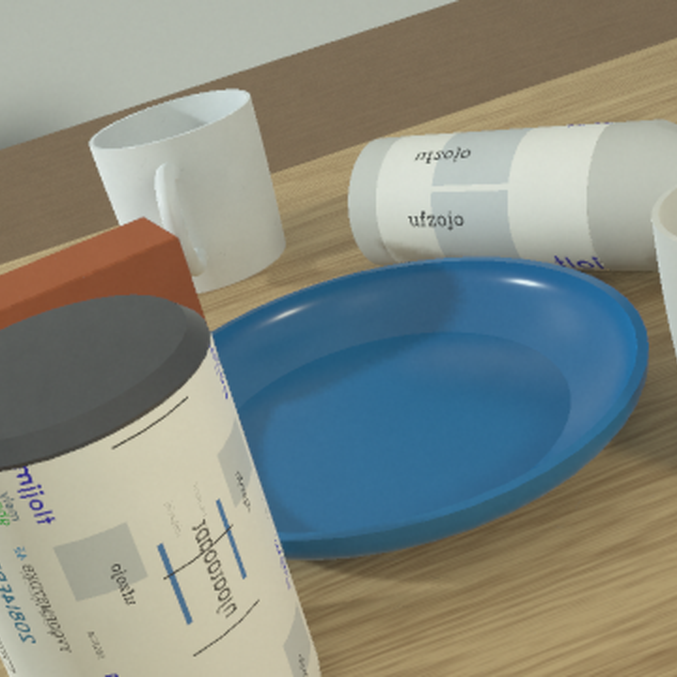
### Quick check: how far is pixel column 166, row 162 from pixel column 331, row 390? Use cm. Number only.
16.8

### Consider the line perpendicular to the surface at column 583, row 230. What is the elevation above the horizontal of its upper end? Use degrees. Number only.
2

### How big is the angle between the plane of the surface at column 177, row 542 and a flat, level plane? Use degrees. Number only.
90

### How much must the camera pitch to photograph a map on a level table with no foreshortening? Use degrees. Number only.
64

